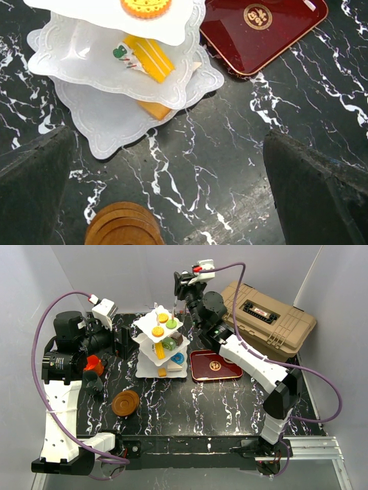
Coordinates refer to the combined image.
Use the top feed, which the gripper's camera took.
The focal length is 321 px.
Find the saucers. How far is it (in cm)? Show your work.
Position in the image: (125, 242)
Opposite edges: (86, 234), (160, 234)
Apparent size = 160 − 86 = 74 px
True size ≈ 10.4 cm
Distance = focal length × true size / apparent size = 321 × 10.4 / 74 = 45.1 cm
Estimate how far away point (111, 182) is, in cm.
49.4
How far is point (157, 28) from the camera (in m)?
0.289
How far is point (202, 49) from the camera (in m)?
0.548
